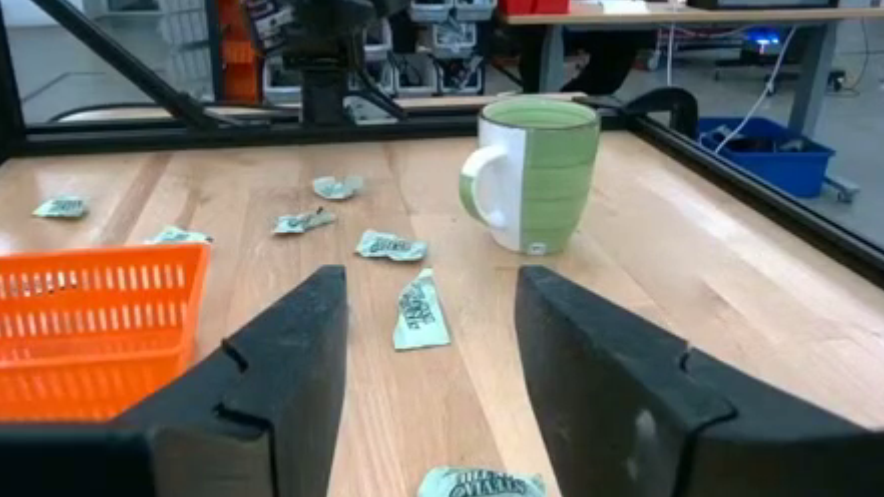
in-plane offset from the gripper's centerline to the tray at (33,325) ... left 0.212 meters / down 0.162 meters
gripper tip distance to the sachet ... 0.312 meters
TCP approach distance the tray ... 0.238 meters
